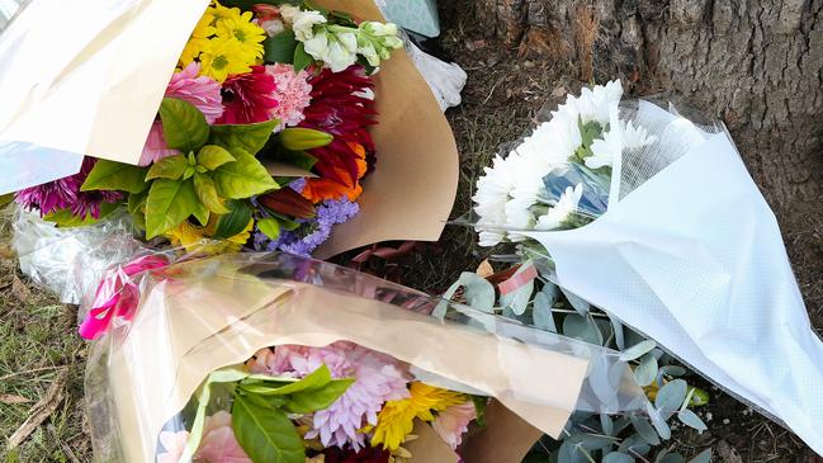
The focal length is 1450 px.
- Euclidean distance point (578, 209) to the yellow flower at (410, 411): 21.3cm
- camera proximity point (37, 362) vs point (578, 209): point (578, 209)
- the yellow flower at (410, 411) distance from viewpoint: 104.5cm
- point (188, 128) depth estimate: 114.9cm
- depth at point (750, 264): 108.3cm
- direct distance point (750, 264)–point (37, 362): 80.6cm
